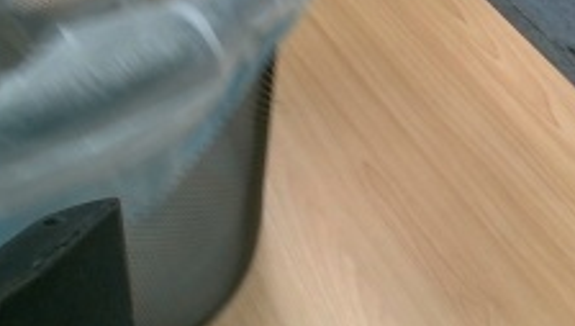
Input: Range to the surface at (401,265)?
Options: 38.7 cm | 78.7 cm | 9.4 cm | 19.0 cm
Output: 38.7 cm
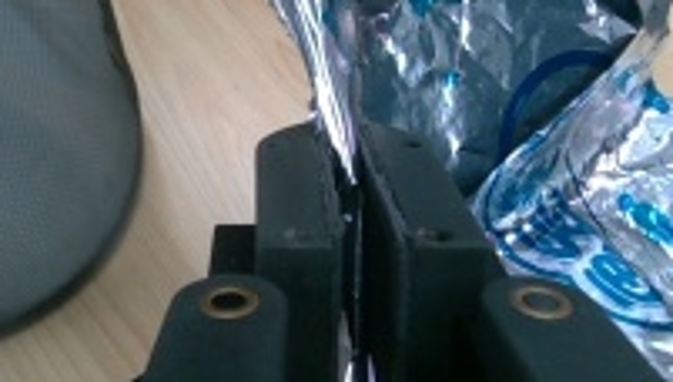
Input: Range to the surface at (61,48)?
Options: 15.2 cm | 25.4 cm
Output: 25.4 cm
